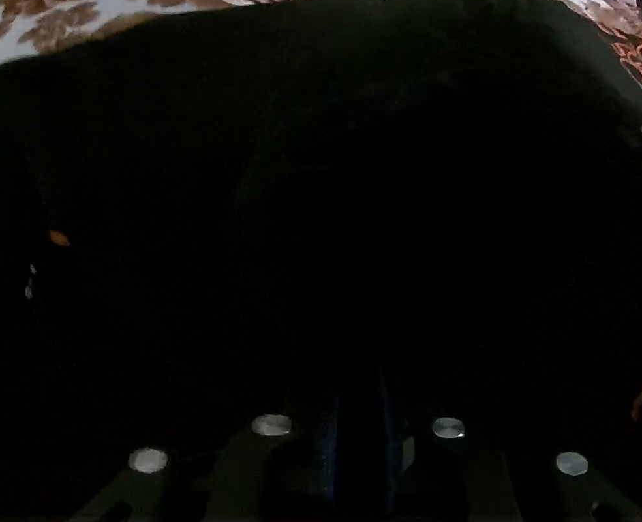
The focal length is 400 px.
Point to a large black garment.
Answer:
[256, 187]

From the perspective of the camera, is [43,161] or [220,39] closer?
[43,161]

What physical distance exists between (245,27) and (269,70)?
0.044 meters

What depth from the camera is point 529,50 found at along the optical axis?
0.297 metres

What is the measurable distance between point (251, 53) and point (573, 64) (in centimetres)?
31.1

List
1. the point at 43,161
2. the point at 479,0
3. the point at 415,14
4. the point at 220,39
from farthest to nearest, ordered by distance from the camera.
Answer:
the point at 479,0
the point at 415,14
the point at 220,39
the point at 43,161

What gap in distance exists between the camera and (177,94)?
18.8 centimetres

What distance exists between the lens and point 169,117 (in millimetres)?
186

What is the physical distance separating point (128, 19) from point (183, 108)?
0.608ft

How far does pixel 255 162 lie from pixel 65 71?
0.130m

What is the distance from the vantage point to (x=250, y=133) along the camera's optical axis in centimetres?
17.9

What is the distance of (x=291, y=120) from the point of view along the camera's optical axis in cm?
18.1

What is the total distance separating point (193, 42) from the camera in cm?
19.5

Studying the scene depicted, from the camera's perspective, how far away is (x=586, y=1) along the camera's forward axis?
0.518 meters

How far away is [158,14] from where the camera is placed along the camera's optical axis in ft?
0.917

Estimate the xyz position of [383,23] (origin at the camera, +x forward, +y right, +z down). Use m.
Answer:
(0.232, 0.038, -0.159)

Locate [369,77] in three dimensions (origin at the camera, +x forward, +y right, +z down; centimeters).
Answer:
(20.3, 2.5, -10.1)

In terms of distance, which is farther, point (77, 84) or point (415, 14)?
point (415, 14)
